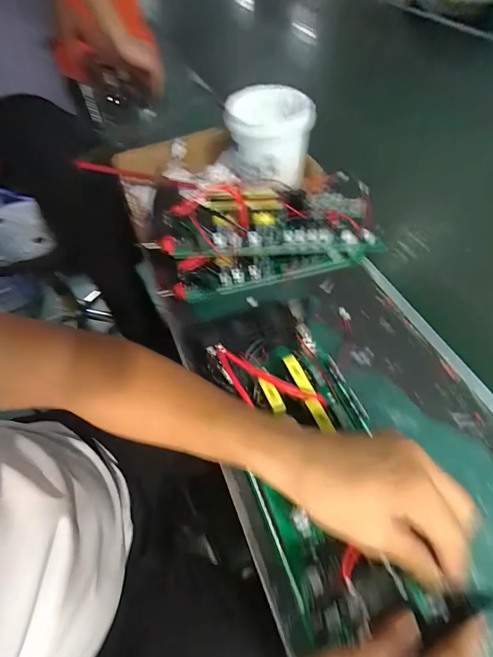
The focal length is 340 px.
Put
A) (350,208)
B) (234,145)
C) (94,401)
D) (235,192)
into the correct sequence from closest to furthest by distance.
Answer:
(94,401)
(235,192)
(350,208)
(234,145)

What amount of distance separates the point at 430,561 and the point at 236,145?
1.788 ft

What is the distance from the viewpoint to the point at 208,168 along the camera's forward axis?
1.951ft

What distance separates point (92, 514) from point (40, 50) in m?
0.957

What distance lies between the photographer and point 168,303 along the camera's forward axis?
44.9 cm

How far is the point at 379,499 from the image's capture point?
0.683ft

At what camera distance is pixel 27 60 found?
0.783m

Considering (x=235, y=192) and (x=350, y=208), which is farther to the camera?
(x=350, y=208)

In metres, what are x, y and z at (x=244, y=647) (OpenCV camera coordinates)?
(-0.002, 0.380, 0.401)

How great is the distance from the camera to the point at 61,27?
714 mm

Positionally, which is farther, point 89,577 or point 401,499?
point 89,577

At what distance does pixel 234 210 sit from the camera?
0.408 m

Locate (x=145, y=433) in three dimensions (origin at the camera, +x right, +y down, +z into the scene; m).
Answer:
(-0.087, 0.090, 0.289)

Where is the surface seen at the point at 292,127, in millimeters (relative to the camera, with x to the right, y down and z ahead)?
(65, -287, 480)

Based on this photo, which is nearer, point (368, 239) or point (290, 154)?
point (368, 239)

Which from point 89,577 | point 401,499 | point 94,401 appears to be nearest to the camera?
point 401,499

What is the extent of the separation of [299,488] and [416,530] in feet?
0.239

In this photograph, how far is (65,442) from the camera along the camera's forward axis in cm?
43.6

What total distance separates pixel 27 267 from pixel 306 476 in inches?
50.26

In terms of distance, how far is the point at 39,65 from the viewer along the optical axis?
780 mm

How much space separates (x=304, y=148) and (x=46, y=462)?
0.546 meters

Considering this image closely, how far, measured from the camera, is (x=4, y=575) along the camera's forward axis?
24.8 cm

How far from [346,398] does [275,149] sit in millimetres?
382
